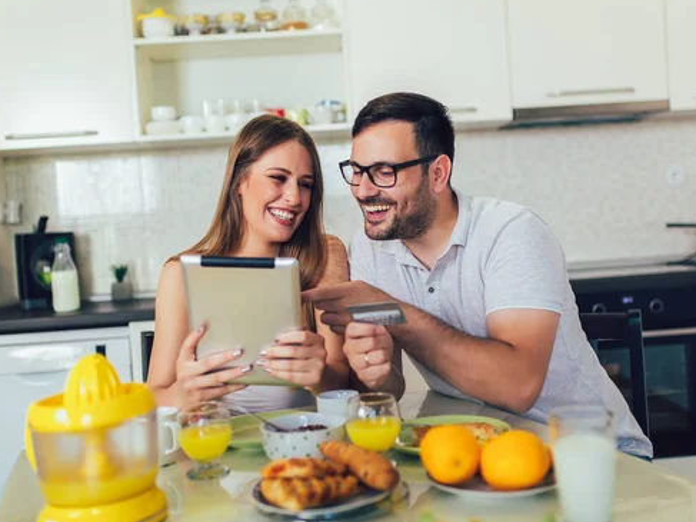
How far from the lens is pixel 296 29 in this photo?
303 centimetres

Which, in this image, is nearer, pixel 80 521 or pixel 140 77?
pixel 80 521

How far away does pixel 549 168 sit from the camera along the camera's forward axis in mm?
3368

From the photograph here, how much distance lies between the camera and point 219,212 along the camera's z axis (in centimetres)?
204

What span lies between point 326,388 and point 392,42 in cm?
172

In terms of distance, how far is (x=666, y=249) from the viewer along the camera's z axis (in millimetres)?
3379

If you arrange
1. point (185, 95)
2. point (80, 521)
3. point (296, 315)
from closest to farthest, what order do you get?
point (80, 521)
point (296, 315)
point (185, 95)

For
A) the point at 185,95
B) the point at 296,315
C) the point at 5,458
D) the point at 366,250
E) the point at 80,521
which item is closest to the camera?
the point at 80,521

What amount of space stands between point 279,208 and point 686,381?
1718 mm

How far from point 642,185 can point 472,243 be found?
2003 millimetres

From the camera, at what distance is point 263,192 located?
6.30 feet

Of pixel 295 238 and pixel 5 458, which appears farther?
pixel 5 458

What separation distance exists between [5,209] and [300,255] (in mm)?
1755

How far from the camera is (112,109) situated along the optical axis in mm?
2971

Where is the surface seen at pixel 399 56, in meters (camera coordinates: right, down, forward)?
(0.20, -0.78, 2.97)

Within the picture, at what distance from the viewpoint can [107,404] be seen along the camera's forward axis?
869 millimetres

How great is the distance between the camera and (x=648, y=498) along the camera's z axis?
902mm

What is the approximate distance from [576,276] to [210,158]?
1584mm

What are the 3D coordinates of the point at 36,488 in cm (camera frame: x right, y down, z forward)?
(-44, 32, 112)

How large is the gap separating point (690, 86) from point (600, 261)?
0.80 meters

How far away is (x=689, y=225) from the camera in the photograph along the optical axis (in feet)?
10.2

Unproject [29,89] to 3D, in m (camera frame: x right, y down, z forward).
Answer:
(-1.20, -0.65, 2.97)

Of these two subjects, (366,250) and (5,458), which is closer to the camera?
(366,250)
